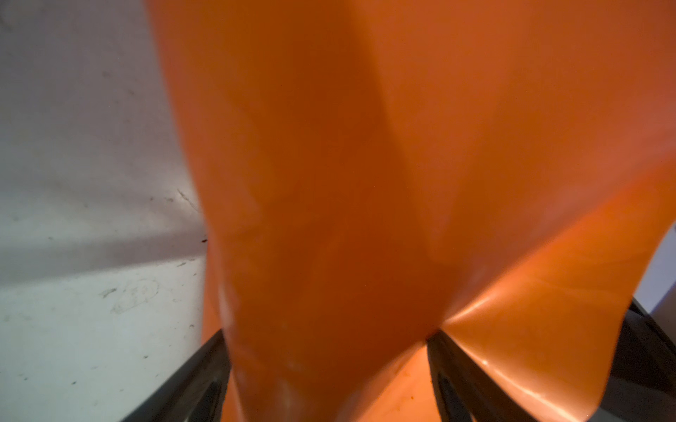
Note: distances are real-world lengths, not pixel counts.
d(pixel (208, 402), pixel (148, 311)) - 5.4 cm
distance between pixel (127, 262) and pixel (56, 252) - 2.0 cm
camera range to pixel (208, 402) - 8.1 cm
